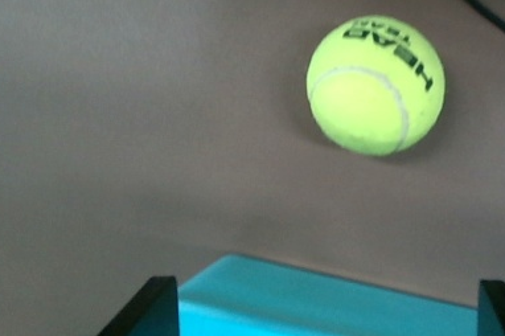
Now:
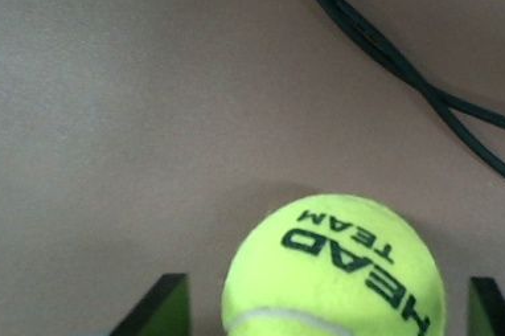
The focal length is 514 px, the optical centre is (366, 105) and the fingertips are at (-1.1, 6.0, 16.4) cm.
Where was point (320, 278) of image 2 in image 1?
[367, 50]
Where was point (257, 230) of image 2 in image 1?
[326, 35]
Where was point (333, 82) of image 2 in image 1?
out of view
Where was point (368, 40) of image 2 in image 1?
out of view
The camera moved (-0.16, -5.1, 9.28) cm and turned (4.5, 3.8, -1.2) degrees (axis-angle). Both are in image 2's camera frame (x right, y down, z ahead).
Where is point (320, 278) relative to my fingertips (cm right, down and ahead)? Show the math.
In image 1: (367, 50)
Lens distortion: small
Without the rotation = (367, 50) rotated by (-4.5, -3.8, 1.2) degrees = (334, 90)
Shift in y = 90 - 278 = -188 px
Pixels from centre = 90 - 105 = -15 px
Depth = (focal length * move down - pixels from centre * move ahead) / shift = (514 * (-5.1) - (-15) * 9.28) / (-188) = (-2621.4 - (-139.2)) / (-188) = -2482.2 / (-188) = 13.2 cm
Right of the camera = (x - centre x) * depth / focal length = (320 - 366) * 13.2 / 514 = -1.2 cm
Down from the camera = (y - centre y) * depth / focal length = (278 - 105) * 13.2 / 514 = 4.4 cm
From the fingertips = (right, down, depth) - fingertips = (-1.2, 4.4, 13.2) - (-1.1, 6.0, 16.4) = (-0.1, -1.6, -3.2) cm
If I closed now, would that point be between the fingertips? no
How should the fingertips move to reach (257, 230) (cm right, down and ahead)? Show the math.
In image 1: (326, 35)
Lens distortion: small
Without the rotation = (326, 35) rotated by (-4.5, -3.8, 1.2) degrees = (293, 74)
Shift in y = 74 - 230 = -156 px
Pixels from centre = 74 - 105 = -31 px
Depth = (focal length * move down - pixels from centre * move ahead) / shift = (514 * (-5.1) - (-31) * 9.28) / (-156) = (-2621.4 - (-287.68)) / (-156) = -2333.72 / (-156) = 15.0 cm
Right of the camera = (x - centre x) * depth / focal length = (257 - 366) * 15.0 / 514 = -3.2 cm
Down from the camera = (y - centre y) * depth / focal length = (230 - 105) * 15.0 / 514 = 3.6 cm
From the fingertips = (right, down, depth) - fingertips = (-3.2, 3.6, 15.0) - (-1.1, 6.0, 16.4) = (-2.1, -2.4, -1.4) cm
If I closed now, would that point be between the fingertips? no
